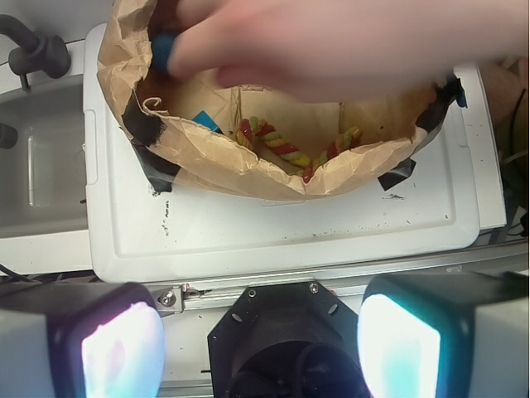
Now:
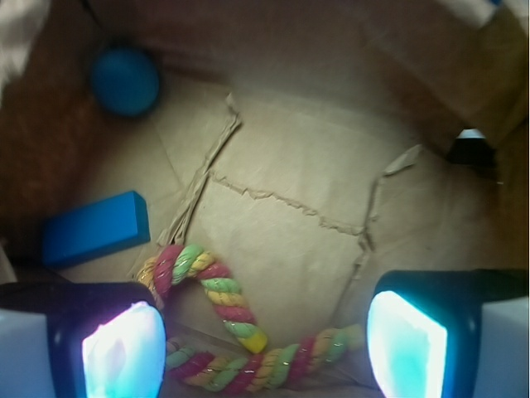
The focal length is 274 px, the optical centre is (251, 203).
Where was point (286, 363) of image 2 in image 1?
[325, 157]
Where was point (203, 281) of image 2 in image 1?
[264, 136]
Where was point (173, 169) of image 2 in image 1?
[217, 94]
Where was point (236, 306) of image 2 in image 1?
[287, 143]
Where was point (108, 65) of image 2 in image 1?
[160, 45]
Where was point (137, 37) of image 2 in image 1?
[164, 26]
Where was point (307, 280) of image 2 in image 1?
[318, 121]
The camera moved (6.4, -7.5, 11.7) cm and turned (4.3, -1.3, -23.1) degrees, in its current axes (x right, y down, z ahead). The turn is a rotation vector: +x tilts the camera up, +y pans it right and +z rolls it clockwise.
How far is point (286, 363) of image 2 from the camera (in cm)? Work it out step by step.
Same point in image 1: (325, 157)
Lens distortion: small
With the camera's turn undone = (325, 157) rotated by (-4.3, 1.3, 23.1) degrees = (339, 211)
Parallax in y = 211 − 363 = -152 px
Pixels from centre = 211 − 203 = 8 px
Depth = (focal length × move down − pixels from centre × move ahead) / parallax = (274 × (-7.5) − 8 × 11.7) / (-152) = (-2055 − 93.6) / (-152) = -2148.6 / (-152) = 14.1 cm
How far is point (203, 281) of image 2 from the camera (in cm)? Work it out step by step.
Same point in image 1: (264, 136)
Lens distortion: small
With the camera's turn undone = (264, 136) rotated by (-4.3, 1.3, 23.1) degrees = (291, 168)
Parallax in y = 168 − 281 = -113 px
Pixels from centre = 168 − 203 = -35 px
Depth = (focal length × move down − pixels from centre × move ahead) / parallax = (274 × (-7.5) − (-35) × 11.7) / (-113) = (-2055 − (-409.5)) / (-113) = -1645.5 / (-113) = 14.6 cm
